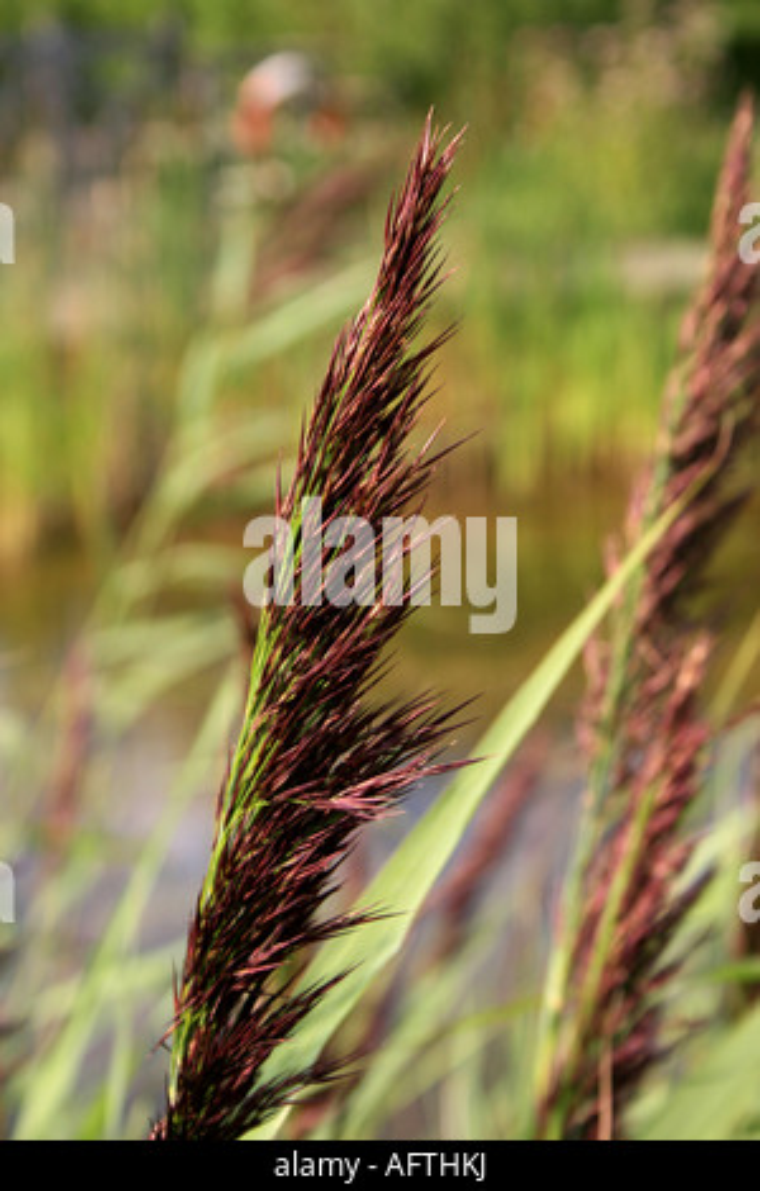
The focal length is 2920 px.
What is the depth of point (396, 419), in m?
0.62
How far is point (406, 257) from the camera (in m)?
0.62
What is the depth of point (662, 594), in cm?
86.1
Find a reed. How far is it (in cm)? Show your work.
Location: (312, 708)
Edge pixels: (221, 1133), (434, 138)
Span in pixels = √((434 − 221)² + (1133 − 138)²) = 1018 px
Actual span ≈ 22.0 cm
Distance from the camera = focal length × actual span / span in pixels = 2920 × 22.0 / 1018 = 63.1 cm
